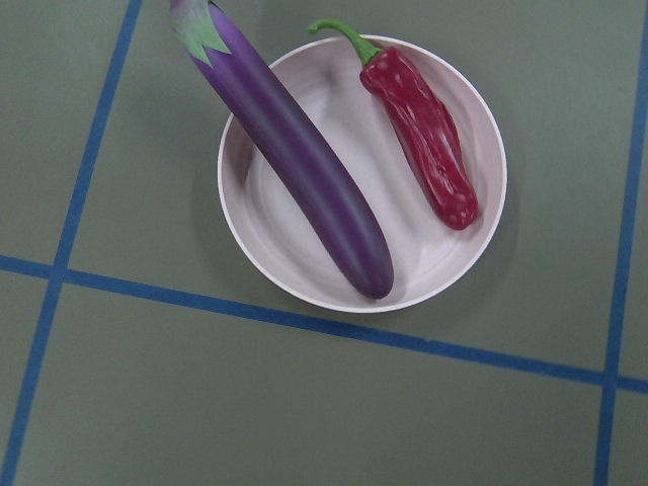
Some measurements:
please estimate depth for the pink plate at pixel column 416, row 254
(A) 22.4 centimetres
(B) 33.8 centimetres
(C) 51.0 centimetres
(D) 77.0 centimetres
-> B
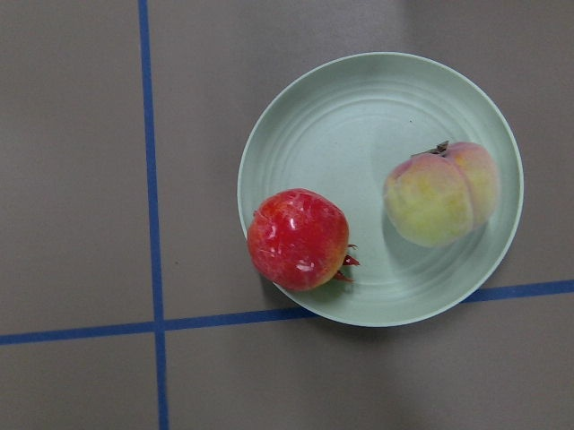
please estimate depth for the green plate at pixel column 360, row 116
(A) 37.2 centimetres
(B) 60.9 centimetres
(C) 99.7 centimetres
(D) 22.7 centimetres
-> A
